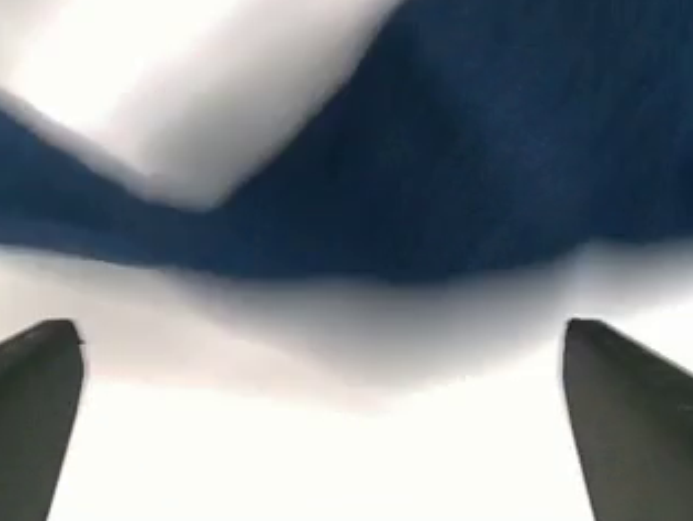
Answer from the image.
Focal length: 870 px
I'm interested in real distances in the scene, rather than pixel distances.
Work out how far the spot at pixel (464,312) is from the spot at pixel (588,153). 0.064m
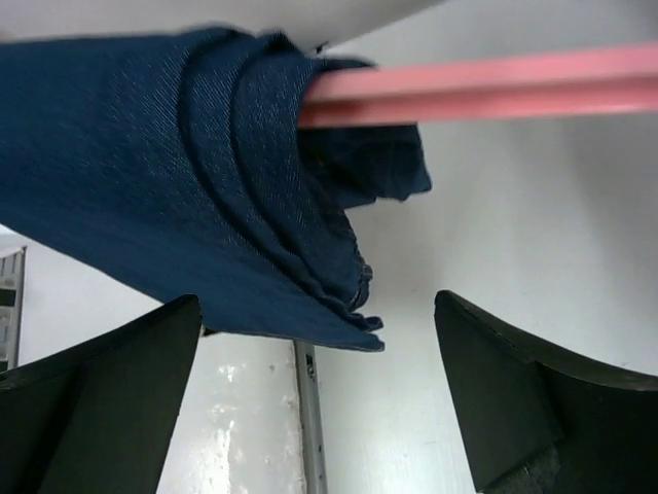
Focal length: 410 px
Work out how far the spot at pixel (84,418) is from the spot at pixel (409,48). 0.499m
